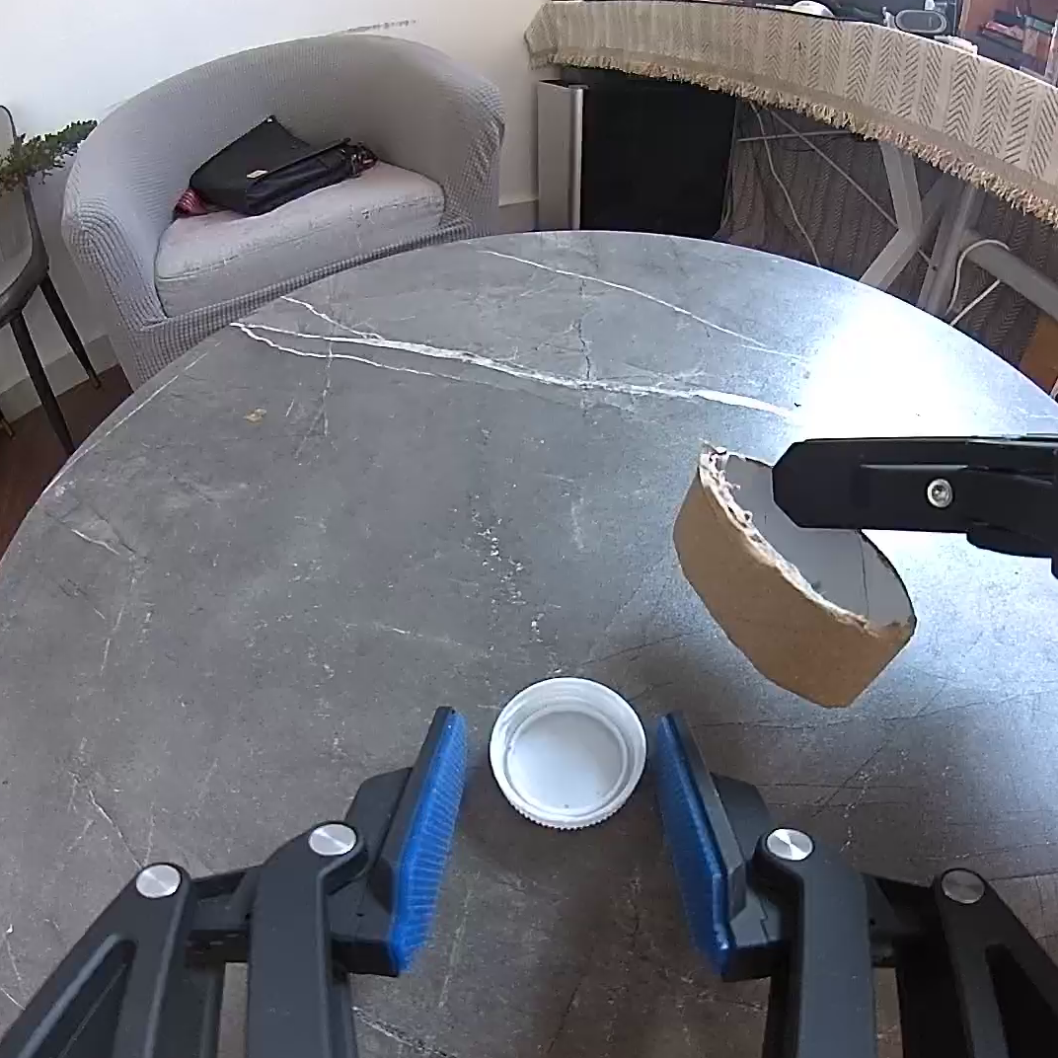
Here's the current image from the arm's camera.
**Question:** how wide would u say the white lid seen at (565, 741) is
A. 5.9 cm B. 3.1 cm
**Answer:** B

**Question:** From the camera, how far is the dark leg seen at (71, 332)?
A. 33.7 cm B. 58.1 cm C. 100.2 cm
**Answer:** C

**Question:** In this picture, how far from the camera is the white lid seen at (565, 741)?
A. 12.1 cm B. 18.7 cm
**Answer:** A

